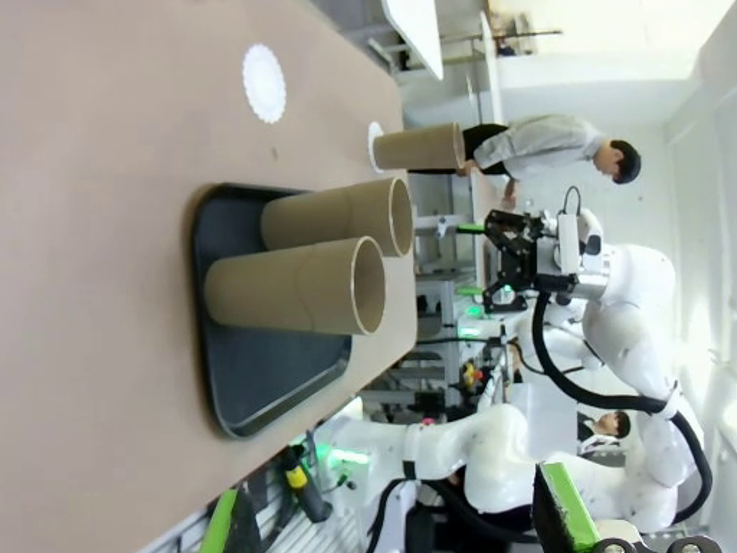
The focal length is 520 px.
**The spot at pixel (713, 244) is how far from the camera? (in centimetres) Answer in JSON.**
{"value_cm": 359.8}

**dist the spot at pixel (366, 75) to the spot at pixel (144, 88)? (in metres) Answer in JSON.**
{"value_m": 0.606}

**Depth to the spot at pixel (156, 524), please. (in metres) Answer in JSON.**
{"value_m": 0.401}

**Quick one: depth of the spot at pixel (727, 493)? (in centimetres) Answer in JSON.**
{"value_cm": 303.8}

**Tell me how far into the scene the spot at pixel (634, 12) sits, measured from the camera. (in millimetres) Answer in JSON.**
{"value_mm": 3429}

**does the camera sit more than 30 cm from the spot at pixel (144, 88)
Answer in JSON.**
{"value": true}

